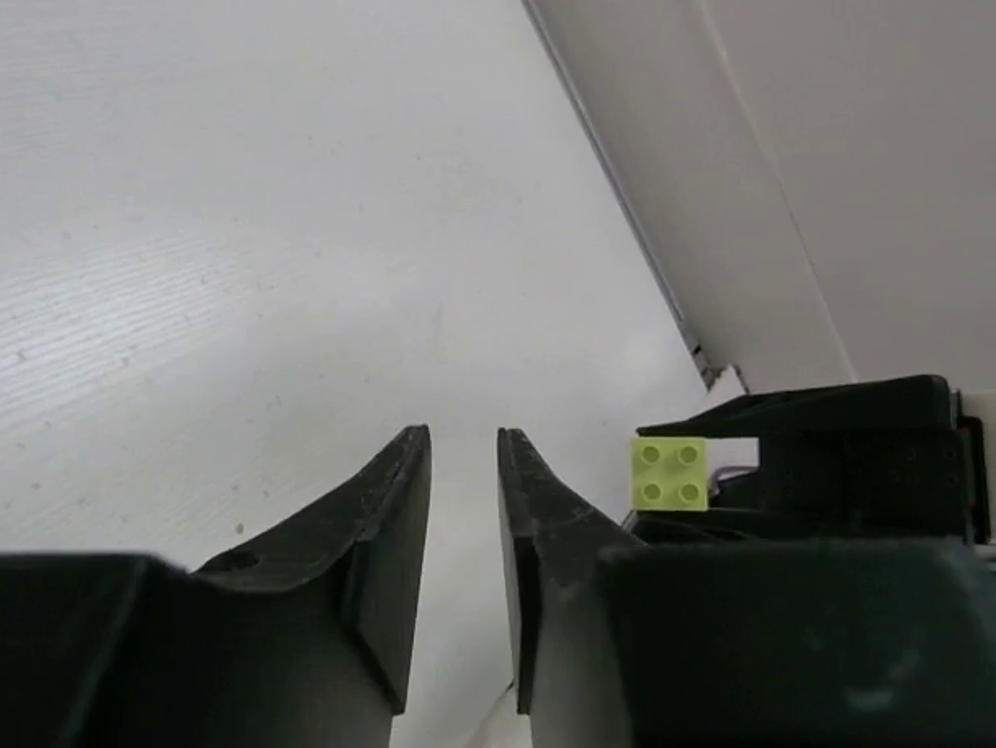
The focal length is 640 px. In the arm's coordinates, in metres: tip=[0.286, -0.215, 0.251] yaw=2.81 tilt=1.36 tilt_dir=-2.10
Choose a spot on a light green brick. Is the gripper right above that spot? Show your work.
Light green brick: pixel (669, 467)
Spot straight below the gripper: (146, 542)
Gap right in the image ≈ 0.149 m
Gap up in the image ≈ 0.024 m
Image right, in the arm's axes = (cos(yaw), sin(yaw)) = (cos(2.81), sin(2.81)) = (-0.946, 0.326)
Image up, in the arm's axes = (-sin(yaw), cos(yaw)) = (-0.326, -0.946)
Move = gap right × image right + gap up × image up = 0.149 × (-0.946, 0.326) + 0.024 × (-0.326, -0.946) = (-0.149, 0.026) m
Goal = tip + move = (0.286, -0.215) + (-0.149, 0.026) = (0.137, -0.189) m
Distance to move = √((-0.149)² + 0.026²) = 0.151 m
Lined up (within 0.02 m)? 0.151 ≥ 0.02, so no
